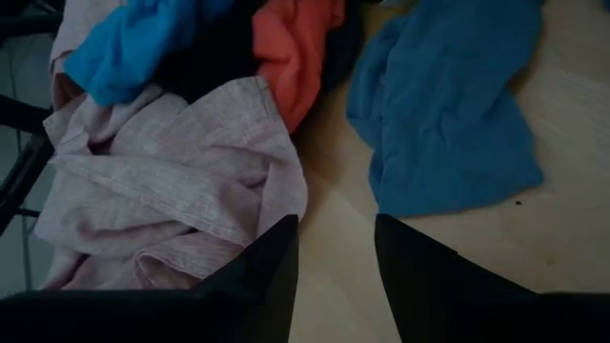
### How far does the camera sit from the point at column 584, row 97?
A. 4.2 in B. 6.1 in
B

### If I'm looking through this camera, how far away is the point at column 149, row 279?
A. 4.0 in B. 2.0 in C. 7.9 in D. 1.0 in
C

### What's the distance between the point at column 485, row 112 and the small blue cloth at column 448, row 105?
0.7 in.

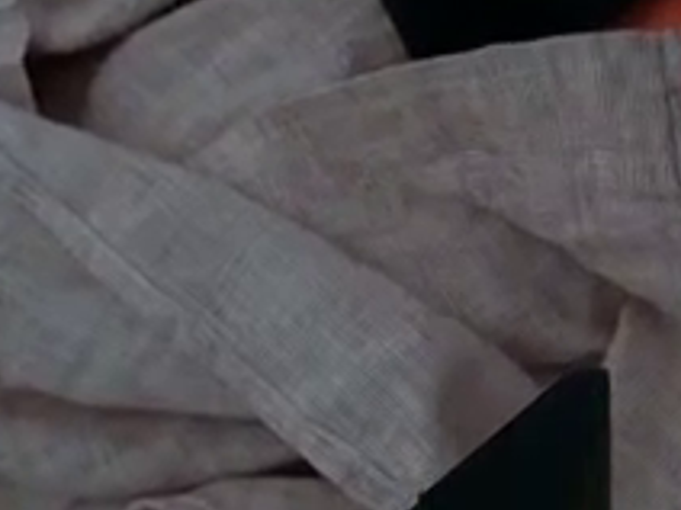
### How far does the camera sit from the pink shirt at column 229, row 261?
A. 9.0 in B. 5.3 in C. 15.4 in
A

### If I'm looking through this camera, how far away is the point at column 627, row 392?
A. 3.6 in B. 8.4 in C. 5.5 in
B

### What's the distance between the pink shirt at column 229, row 261 and the point at column 627, row 392?
A. 7.5 in B. 16.6 in C. 36.5 in D. 3.4 in
D

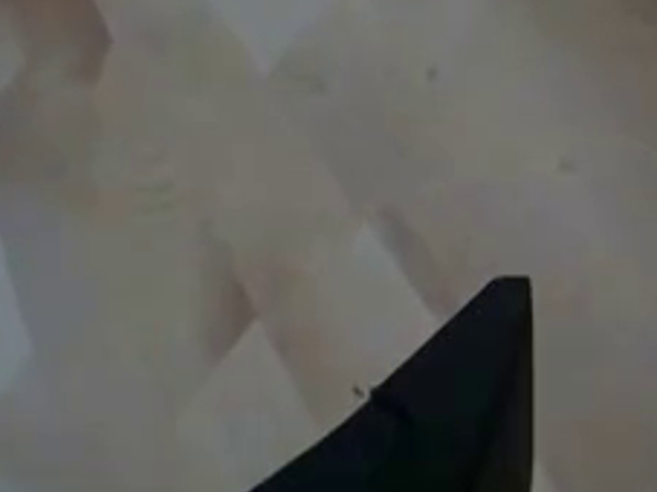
### How far does the camera sit from the point at column 305, row 470?
A. 2.6 in B. 1.7 in C. 4.0 in
A

### If I'm looking through this camera, how far away is the point at column 502, row 311?
A. 7.5 in B. 3.7 in
B

### What's the distance between the point at column 342, row 30 and the point at column 305, row 470?
A. 9.3 in B. 6.5 in
A

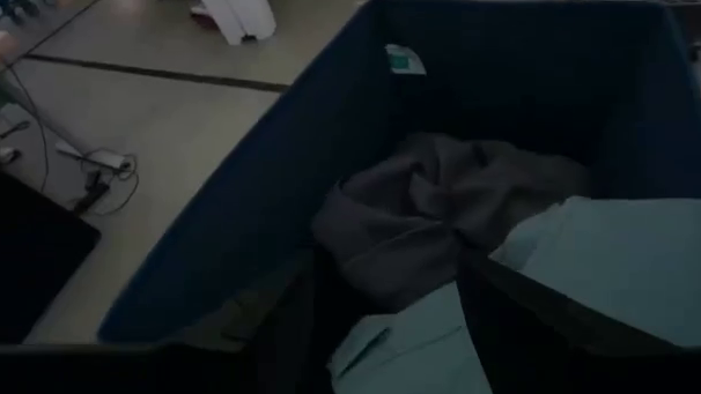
### How far does the camera sit from the dark grey garment at column 444, row 218?
A. 8.0 in B. 17.9 in C. 12.0 in D. 5.4 in
C

### If I'm looking through this camera, how far away is the point at column 242, row 24?
A. 96.1 in B. 174.9 in
A

### What's the distance between the dark grey garment at column 444, row 218 and the point at column 293, row 73?
A. 164.5 in B. 82.3 in
B

